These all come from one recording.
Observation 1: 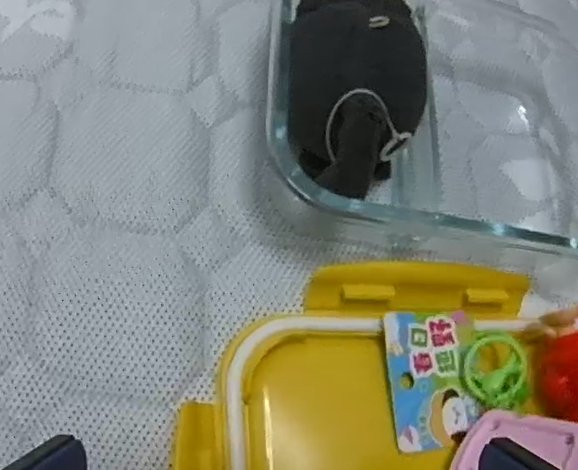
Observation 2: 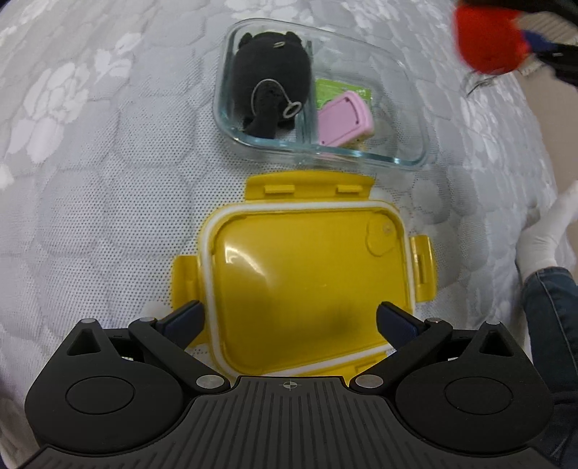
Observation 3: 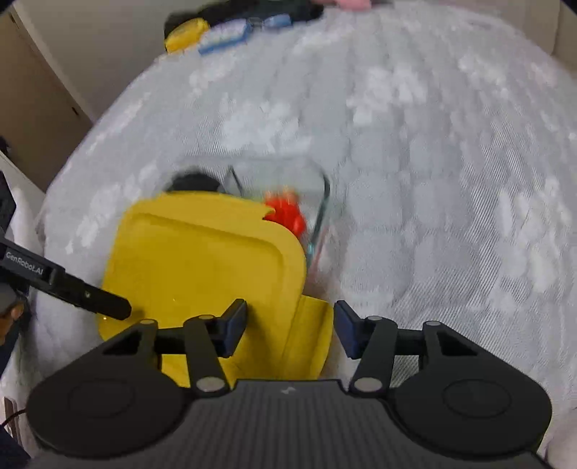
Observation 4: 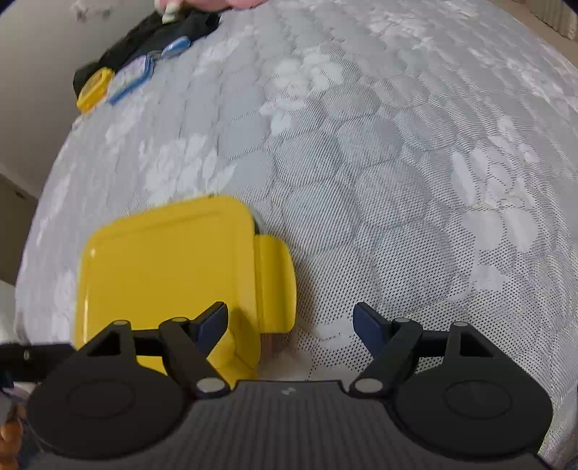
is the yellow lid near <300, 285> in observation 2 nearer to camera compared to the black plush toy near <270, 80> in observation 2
No.
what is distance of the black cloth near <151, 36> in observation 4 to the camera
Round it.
Roughly 56cm.
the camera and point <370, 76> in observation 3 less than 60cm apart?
Yes.
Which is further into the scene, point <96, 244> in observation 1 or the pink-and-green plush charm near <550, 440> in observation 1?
My answer is point <96, 244> in observation 1.
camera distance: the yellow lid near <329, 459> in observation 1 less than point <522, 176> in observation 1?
Yes.
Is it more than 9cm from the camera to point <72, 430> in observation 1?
Yes.
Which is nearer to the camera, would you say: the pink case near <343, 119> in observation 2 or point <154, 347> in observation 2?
Point <154, 347> in observation 2 is closest.
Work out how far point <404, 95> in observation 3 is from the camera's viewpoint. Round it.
Around 33cm.
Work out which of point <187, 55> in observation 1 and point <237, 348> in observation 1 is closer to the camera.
Point <237, 348> in observation 1, it seems.
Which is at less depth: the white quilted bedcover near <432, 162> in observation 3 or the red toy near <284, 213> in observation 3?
It's the red toy.
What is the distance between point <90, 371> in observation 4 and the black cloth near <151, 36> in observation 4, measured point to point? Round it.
Roughly 92cm in a straight line.
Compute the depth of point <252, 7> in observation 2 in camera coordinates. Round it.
It's about 25cm away.
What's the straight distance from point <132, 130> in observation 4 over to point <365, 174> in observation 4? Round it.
Close to 45cm.
